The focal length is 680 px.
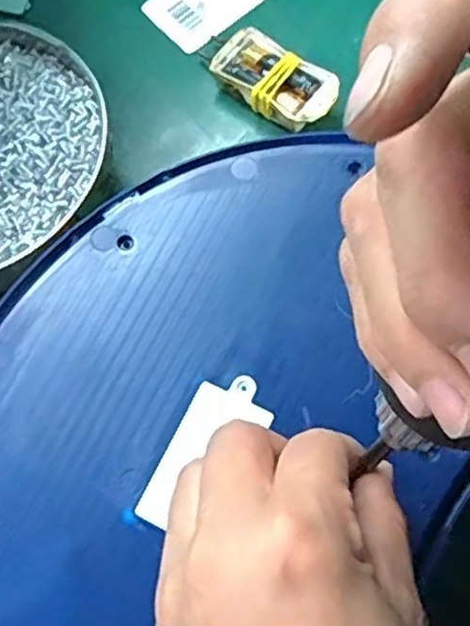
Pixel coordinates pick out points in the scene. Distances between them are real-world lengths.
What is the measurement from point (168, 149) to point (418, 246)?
29.7 centimetres

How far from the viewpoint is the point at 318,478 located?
0.186 m

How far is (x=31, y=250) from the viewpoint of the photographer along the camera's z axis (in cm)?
32.3

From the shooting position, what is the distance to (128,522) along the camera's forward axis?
10.49 inches

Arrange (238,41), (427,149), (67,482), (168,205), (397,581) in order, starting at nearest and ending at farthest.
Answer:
(427,149), (397,581), (67,482), (168,205), (238,41)

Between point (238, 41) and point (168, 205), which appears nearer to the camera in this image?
point (168, 205)

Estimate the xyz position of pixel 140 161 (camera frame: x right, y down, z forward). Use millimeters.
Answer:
(-55, -89, 398)

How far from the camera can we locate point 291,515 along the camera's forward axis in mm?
171

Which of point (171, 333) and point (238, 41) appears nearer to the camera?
point (171, 333)

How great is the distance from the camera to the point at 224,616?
0.553 feet

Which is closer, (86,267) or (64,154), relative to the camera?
(86,267)

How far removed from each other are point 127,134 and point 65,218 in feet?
0.315

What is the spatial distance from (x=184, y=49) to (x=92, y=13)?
0.066m

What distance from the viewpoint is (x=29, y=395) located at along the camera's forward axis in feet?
0.941

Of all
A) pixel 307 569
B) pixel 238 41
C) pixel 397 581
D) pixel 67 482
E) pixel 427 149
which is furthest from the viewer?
pixel 238 41

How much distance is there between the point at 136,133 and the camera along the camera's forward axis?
1.325 feet

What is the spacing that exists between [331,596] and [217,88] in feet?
1.045

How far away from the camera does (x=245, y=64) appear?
39.7cm

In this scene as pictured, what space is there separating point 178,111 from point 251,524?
0.292 meters

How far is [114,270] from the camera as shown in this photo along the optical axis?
0.302 m

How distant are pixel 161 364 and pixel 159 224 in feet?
0.211

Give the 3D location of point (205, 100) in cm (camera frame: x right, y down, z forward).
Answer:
(-1.7, -12.7, 40.7)

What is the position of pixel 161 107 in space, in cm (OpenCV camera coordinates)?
(-4.4, -12.3, 40.8)
